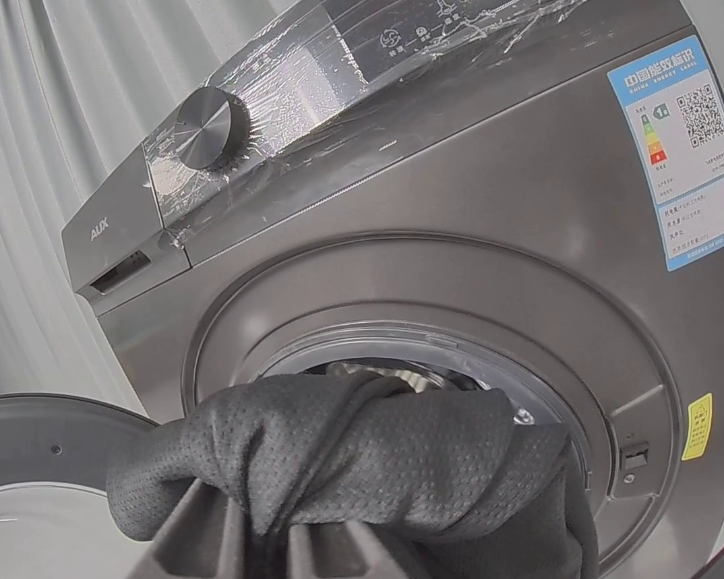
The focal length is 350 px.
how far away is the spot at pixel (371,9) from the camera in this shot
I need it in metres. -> roughly 0.166 m
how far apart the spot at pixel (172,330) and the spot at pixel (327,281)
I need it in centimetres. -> roughly 17.0 cm
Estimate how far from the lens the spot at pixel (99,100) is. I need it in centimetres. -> roughly 78.7 cm
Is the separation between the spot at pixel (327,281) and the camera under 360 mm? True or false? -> true
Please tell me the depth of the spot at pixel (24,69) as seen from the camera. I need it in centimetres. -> roughly 81.2 cm
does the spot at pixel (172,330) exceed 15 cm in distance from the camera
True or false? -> true
